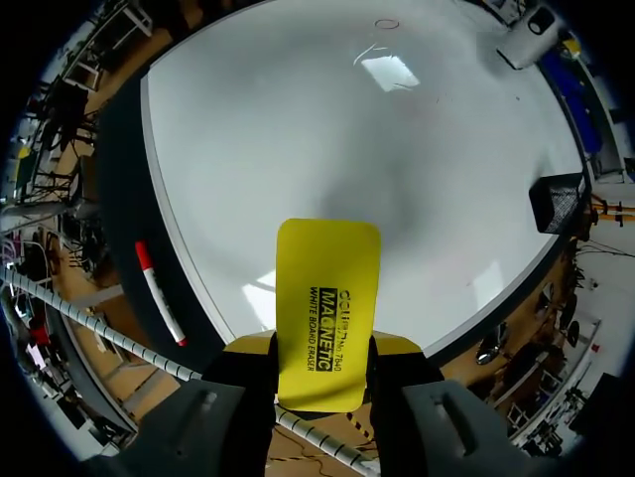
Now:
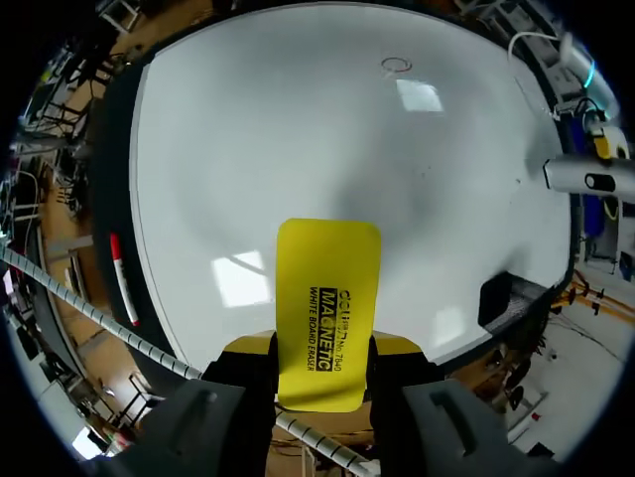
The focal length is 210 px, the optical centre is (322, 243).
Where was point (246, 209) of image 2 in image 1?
[303, 152]
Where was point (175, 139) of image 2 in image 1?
[200, 116]
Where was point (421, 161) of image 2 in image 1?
[441, 89]
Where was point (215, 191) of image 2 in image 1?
[263, 145]
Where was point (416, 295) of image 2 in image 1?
[484, 207]
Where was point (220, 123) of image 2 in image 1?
[250, 89]
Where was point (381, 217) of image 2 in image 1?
[431, 136]
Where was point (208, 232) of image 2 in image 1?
[264, 188]
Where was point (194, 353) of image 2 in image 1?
hidden
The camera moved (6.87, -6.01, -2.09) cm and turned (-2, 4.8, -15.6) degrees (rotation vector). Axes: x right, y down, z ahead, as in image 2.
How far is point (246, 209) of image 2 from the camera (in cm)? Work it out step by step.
Same point in image 1: (303, 152)
Lens distortion: small
Without the rotation = (303, 152) rotated by (2, -4.8, 15.6) degrees = (312, 138)
Disparity in y = 138 - 209 = -71 px
Pixels from centre = 138 - 243 = -105 px
Depth = (focal length * move down - pixels from centre * move ahead) / disparity = (210 * (-6.01) - (-105) * (-2.09)) / (-71) = (-1262.1 - 219.45) / (-71) = -1481.55 / (-71) = 20.9 cm
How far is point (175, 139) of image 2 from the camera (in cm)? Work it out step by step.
Same point in image 1: (200, 116)
Lens distortion: too large to triangulate
Depth by eye ~ 18.2 cm
